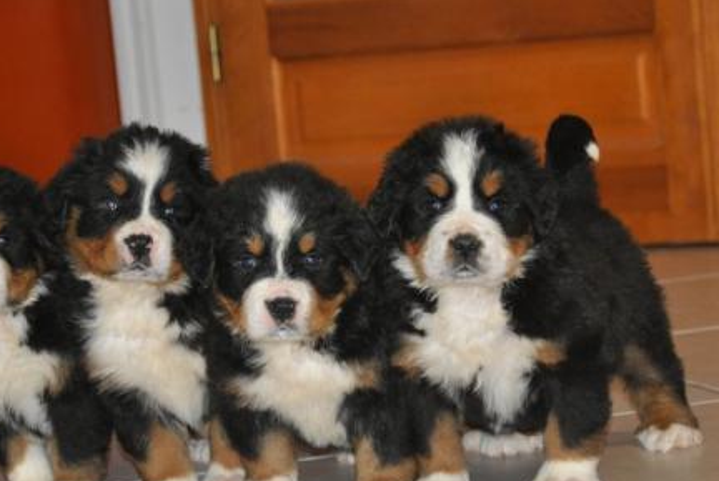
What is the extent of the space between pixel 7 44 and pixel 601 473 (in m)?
3.57

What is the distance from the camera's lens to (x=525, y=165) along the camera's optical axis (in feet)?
9.78

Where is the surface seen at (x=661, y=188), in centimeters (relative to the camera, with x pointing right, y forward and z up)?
(100, 562, 17)

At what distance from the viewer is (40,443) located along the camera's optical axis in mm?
3391

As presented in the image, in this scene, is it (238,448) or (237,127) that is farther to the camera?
(237,127)

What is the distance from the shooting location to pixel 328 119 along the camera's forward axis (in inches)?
236

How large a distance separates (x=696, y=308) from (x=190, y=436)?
175 centimetres

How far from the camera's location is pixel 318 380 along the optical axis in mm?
3028

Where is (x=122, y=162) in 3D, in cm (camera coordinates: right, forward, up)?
(-45, 317, 15)

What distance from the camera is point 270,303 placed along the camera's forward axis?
290 cm

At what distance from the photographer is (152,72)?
6.16 meters

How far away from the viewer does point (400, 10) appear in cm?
580

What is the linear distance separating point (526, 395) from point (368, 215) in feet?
1.41

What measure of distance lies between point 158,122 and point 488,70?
1.26 m

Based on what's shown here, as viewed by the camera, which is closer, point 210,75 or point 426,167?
point 426,167

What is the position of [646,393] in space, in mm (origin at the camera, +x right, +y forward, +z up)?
(577, 3390, -308)

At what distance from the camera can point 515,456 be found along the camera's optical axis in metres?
3.48

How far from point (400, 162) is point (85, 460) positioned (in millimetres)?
891

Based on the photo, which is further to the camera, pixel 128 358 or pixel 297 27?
pixel 297 27

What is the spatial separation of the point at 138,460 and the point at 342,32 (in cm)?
292

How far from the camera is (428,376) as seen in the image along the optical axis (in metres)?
2.99
